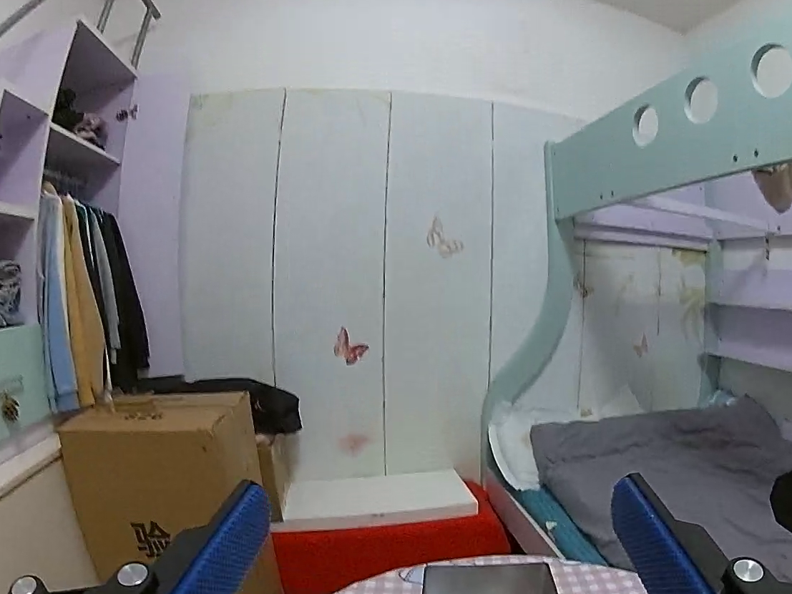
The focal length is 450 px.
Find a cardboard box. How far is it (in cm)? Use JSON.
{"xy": [272, 446], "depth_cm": 123.1}
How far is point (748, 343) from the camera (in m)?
1.60
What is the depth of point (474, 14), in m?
1.45
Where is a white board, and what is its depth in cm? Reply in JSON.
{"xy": [439, 217], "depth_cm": 152.6}
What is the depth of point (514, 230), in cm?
159.1
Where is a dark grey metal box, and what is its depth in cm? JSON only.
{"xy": [451, 589], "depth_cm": 46.5}
